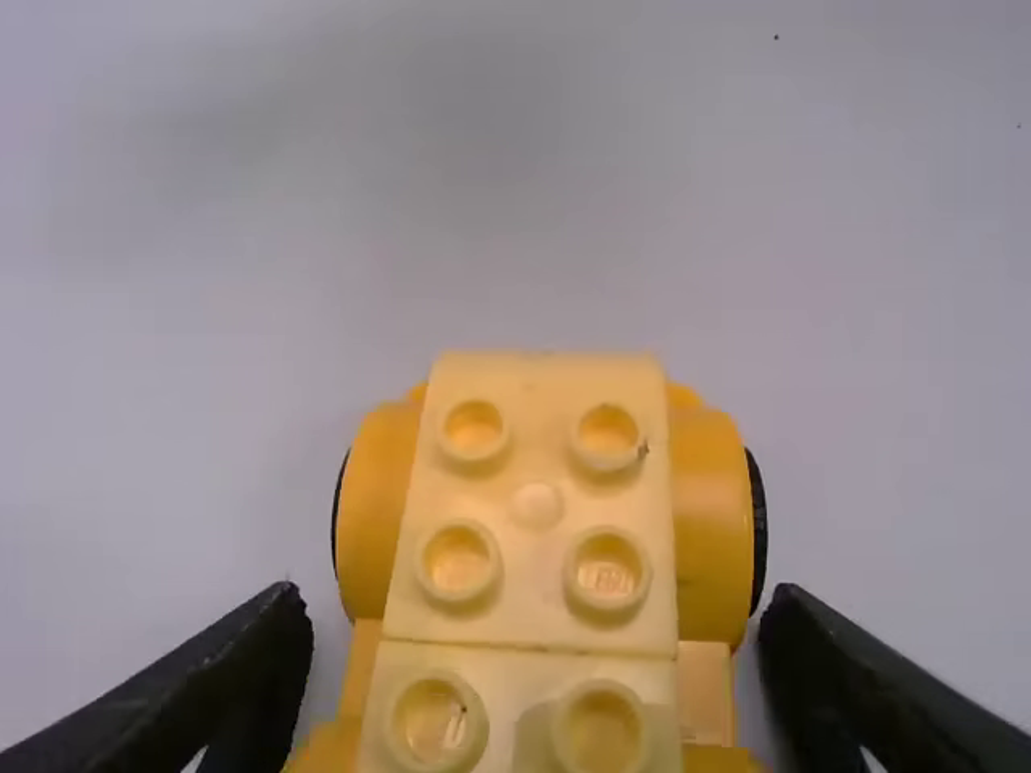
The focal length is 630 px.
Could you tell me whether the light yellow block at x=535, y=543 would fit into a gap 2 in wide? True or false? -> True
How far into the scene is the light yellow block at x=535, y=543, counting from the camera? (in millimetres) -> About 70 mm
